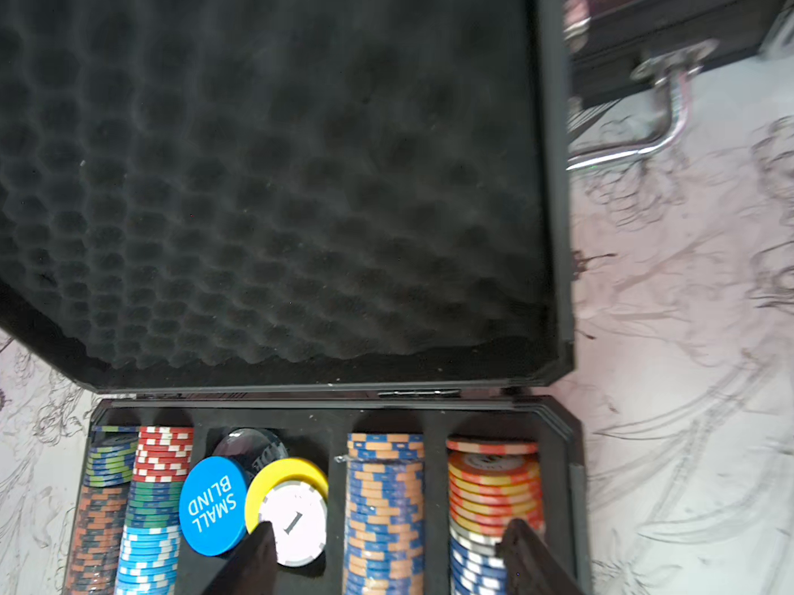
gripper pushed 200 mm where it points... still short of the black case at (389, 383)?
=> no
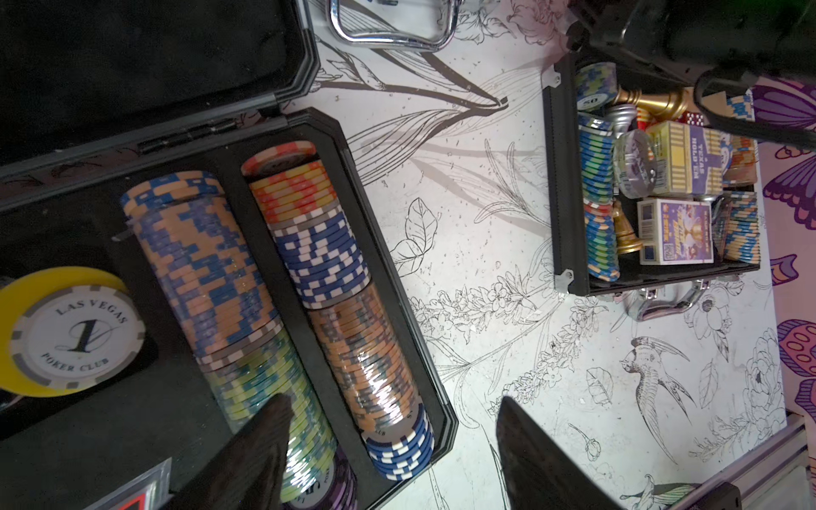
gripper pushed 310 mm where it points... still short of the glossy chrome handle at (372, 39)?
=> no
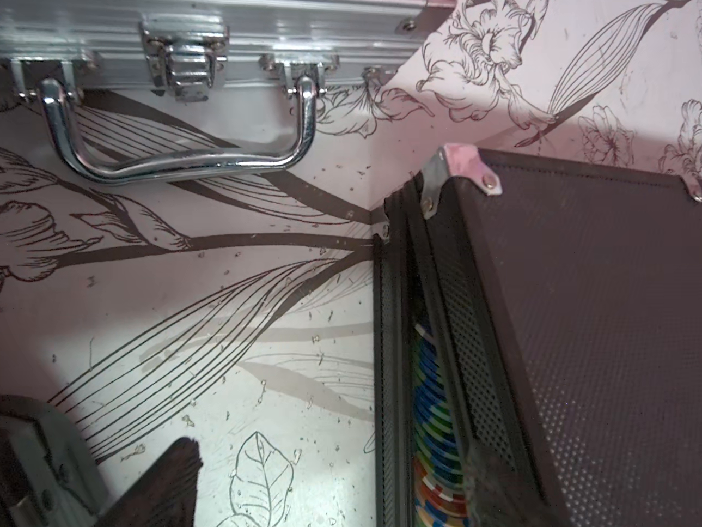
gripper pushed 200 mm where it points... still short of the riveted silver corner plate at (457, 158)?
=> no
